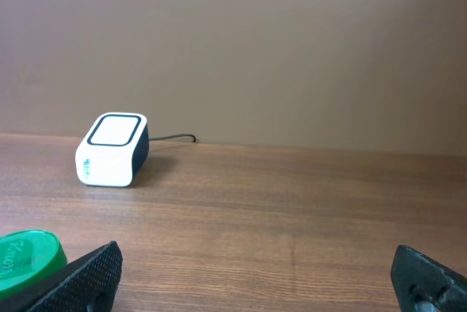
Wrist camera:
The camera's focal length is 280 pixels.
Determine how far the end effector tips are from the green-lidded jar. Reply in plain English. From the end effector fingertips to the green-lidded jar it is 8.7 inches.
